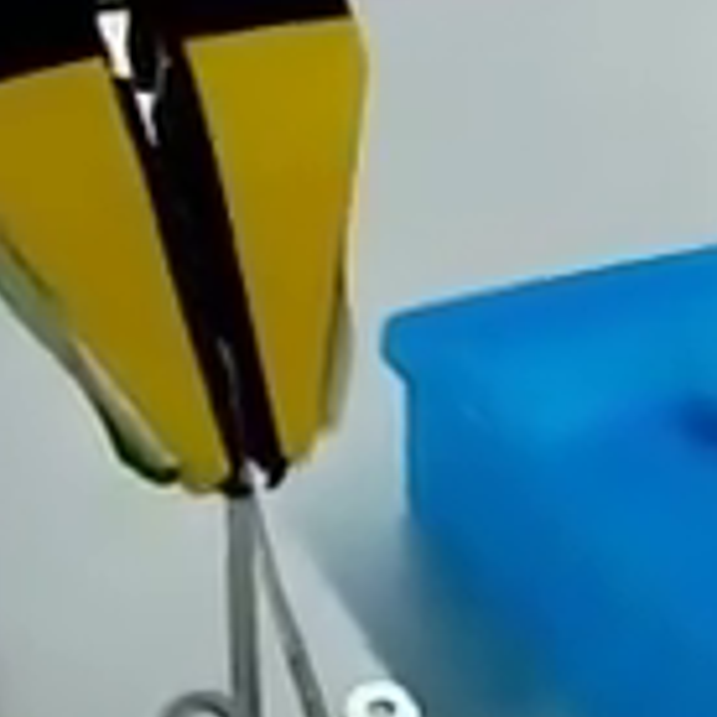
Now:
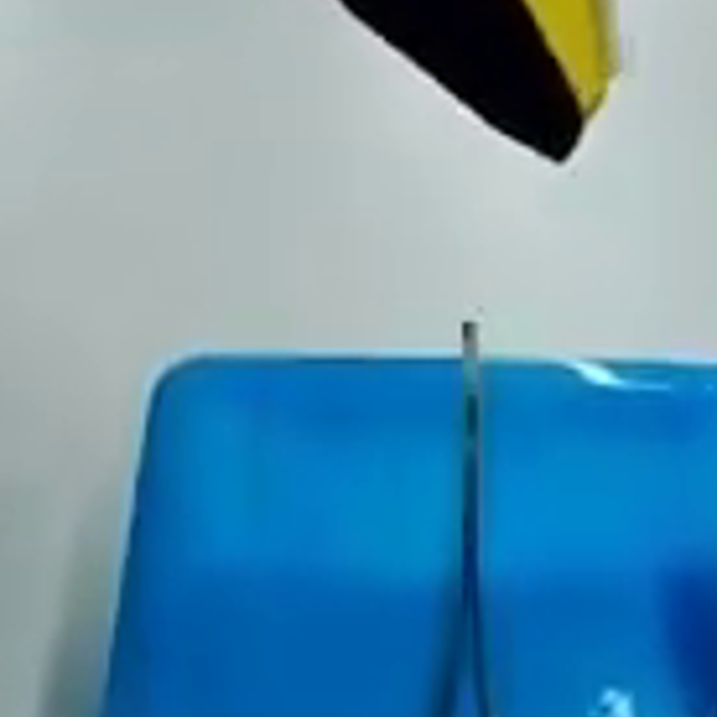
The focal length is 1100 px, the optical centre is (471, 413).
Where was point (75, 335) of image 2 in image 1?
hidden
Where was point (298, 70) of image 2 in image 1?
hidden
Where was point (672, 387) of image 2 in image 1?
[667, 272]
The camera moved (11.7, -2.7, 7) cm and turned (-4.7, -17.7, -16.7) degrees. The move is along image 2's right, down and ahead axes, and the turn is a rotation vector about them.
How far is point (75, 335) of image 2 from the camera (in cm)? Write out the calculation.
Match in image 1: hidden, so can't triangulate
Depth by eye ≈ 26.9 cm
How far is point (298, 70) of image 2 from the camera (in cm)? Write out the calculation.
Match in image 1: hidden, so can't triangulate
Depth by eye ≈ 40.8 cm
